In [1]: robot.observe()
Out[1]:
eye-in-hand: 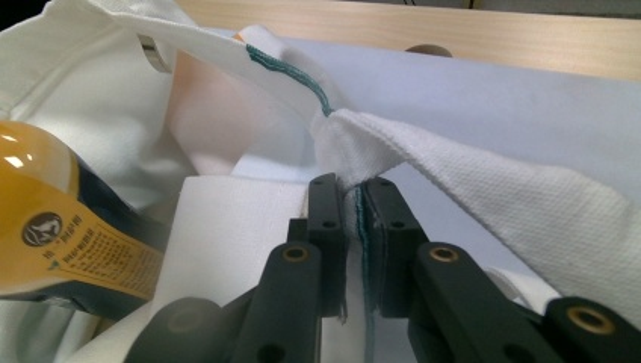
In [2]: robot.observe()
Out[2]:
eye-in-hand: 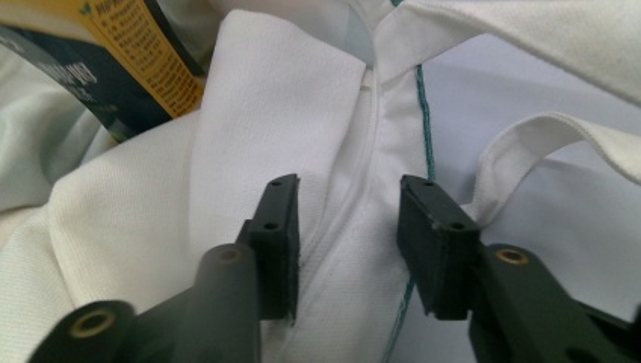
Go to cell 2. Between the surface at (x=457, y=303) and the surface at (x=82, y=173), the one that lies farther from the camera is the surface at (x=82, y=173).
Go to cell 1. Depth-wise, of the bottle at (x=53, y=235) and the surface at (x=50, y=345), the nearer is the bottle at (x=53, y=235).
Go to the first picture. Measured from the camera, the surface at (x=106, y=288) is 14 cm away.
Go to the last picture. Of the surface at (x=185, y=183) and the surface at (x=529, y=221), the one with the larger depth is the surface at (x=529, y=221).
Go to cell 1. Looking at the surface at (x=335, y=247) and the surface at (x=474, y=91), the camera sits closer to the surface at (x=335, y=247).
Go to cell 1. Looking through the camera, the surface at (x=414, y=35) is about 32 cm away.
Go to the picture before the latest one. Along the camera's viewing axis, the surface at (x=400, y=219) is 8 cm out.
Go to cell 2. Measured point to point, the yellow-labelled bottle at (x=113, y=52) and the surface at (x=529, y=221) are 19 cm apart.
